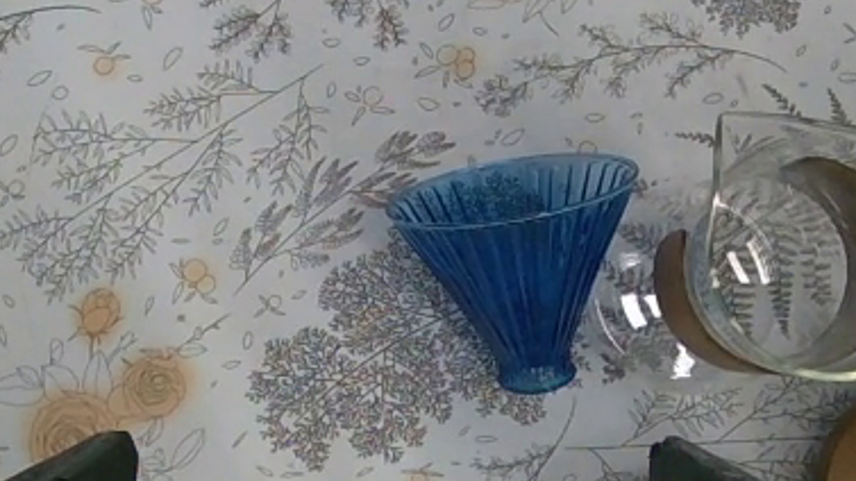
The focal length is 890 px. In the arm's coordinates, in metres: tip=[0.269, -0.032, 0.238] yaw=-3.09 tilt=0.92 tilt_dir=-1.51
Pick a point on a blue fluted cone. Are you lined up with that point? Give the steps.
Blue fluted cone: at (514, 234)
Where the gripper would land, going straight down: (399, 415)
Gap right in the picture: about 0.038 m
Gap up in the picture: about 0.064 m
Picture right, in the arm's axes = (cos(yaw), sin(yaw)) = (cos(-3.09), sin(-3.09)) = (-0.999, -0.052)
Picture up, in the arm's axes = (-sin(yaw), cos(yaw)) = (0.052, -0.999)
Move = gap right * picture right + gap up * picture up = 0.038 * (-0.999, -0.052) + 0.064 * (0.052, -0.999) = (-0.035, -0.066) m
Target = tip + move = (0.269, -0.032) + (-0.035, -0.066) = (0.234, -0.098) m
Length of the move = sqrt((-0.035)^2 + (-0.066)^2) = 0.075 m
Lined up (within 0.02 m)? 0.075 >= 0.02, so no
